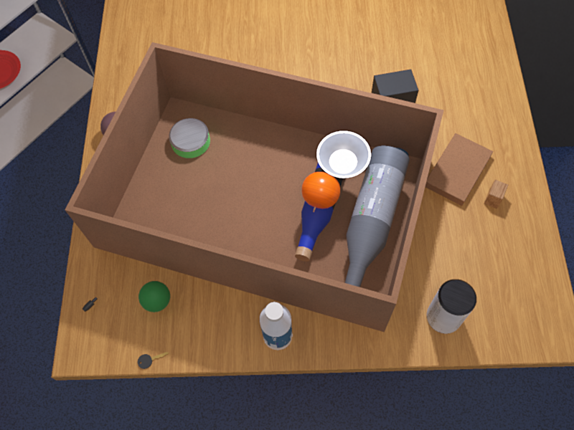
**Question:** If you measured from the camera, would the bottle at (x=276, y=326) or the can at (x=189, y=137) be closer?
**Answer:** bottle

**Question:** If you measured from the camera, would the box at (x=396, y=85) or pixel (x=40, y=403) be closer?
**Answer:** box at (x=396, y=85)

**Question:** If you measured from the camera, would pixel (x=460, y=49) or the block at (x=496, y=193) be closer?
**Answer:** block at (x=496, y=193)

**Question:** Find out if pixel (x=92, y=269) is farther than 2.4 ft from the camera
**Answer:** yes

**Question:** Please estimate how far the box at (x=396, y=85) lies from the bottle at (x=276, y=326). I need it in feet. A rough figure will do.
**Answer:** 2

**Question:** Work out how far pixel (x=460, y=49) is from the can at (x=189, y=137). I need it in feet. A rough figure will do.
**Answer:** 2

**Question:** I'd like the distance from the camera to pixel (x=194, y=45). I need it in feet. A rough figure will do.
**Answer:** 5

